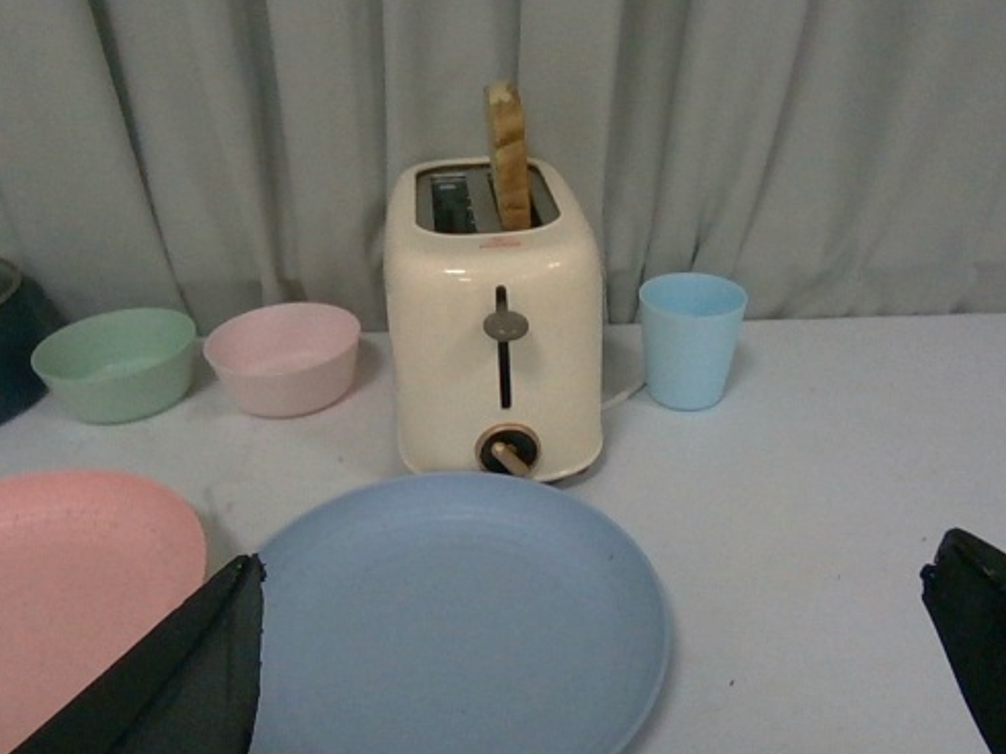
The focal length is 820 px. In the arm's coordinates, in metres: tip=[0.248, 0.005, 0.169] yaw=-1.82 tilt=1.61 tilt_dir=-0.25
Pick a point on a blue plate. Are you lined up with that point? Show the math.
Blue plate: at (457, 644)
Spot straight below the gripper: below the picture
Offset right in the picture ≈ -0.037 m
Offset up in the picture ≈ 0.230 m
Picture right, in the arm's axes = (cos(yaw), sin(yaw)) = (cos(-1.82), sin(-1.82)) = (-0.247, -0.969)
Picture up, in the arm's axes = (-sin(yaw), cos(yaw)) = (0.969, -0.247)
Move = offset right × picture right + offset up × picture up = -0.037 × (-0.247, -0.969) + 0.230 × (0.969, -0.247) = (0.232, -0.021) m
New position = tip + move = (0.248, 0.005) + (0.232, -0.021) = (0.480, -0.016) m
Distance to move = √(0.232² + (-0.021)²) = 0.233 m
Lined up (within 0.02 m)? 0.233 ≥ 0.02, so no
